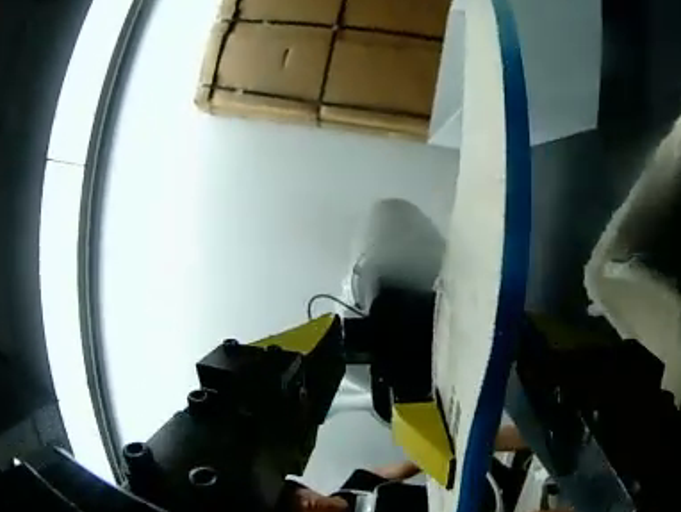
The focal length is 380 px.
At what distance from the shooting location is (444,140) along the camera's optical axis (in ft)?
1.92

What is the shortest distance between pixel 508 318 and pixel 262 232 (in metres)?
1.64

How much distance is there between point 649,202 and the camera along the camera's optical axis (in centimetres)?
12.5

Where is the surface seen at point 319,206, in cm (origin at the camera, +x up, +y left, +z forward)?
(21.0, 8.9, 160.6)

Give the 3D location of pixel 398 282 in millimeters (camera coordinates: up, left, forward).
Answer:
(-17, -36, 239)

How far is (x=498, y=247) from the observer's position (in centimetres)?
7.8

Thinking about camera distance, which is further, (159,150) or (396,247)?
(159,150)

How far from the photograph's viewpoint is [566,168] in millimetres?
372

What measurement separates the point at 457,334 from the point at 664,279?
0.08 m

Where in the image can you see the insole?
(487,207)

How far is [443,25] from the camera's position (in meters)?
1.29

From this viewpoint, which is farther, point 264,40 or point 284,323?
point 284,323

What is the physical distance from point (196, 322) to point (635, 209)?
190.4cm

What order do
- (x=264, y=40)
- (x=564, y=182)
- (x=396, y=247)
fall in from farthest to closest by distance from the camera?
(x=264, y=40)
(x=564, y=182)
(x=396, y=247)

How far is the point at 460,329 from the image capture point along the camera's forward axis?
0.12 metres

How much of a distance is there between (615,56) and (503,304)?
0.35m

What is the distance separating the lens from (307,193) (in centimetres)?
160.7

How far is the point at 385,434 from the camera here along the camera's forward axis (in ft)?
5.58
